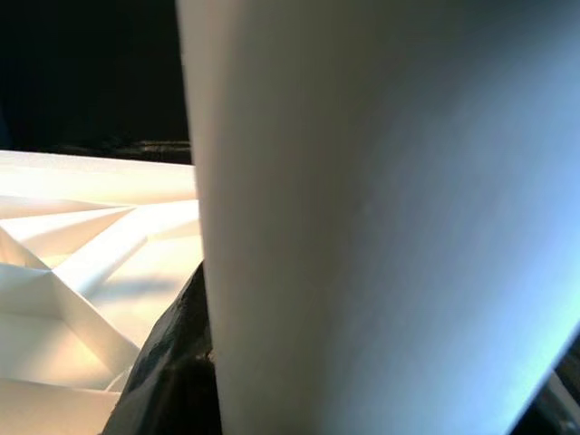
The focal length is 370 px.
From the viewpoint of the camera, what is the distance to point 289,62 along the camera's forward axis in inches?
1.74

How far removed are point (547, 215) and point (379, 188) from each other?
2.3 centimetres

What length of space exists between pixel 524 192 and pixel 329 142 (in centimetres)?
2.6

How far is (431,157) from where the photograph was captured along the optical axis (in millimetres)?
45

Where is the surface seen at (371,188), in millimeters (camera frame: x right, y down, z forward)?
(10, -3, 47)

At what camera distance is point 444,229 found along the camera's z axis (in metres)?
0.049

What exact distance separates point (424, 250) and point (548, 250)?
0.018 metres

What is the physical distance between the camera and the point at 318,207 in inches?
1.92

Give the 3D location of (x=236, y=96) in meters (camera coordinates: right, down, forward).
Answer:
(-0.007, -0.015, 0.048)

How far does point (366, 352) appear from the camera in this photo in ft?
0.183

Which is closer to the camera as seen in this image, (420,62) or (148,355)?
(420,62)

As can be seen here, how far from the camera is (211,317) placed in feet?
0.201

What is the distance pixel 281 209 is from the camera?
0.050m

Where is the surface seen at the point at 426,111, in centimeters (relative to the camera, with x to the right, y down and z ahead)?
(1.6, -1.2, 4.3)

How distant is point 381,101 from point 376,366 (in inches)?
1.56

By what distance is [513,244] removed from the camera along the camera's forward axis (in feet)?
0.165

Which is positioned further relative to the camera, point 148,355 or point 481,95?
point 148,355

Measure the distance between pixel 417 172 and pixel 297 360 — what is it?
3.4 centimetres

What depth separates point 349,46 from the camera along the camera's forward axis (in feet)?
0.138

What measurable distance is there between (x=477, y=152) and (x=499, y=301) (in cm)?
2.4
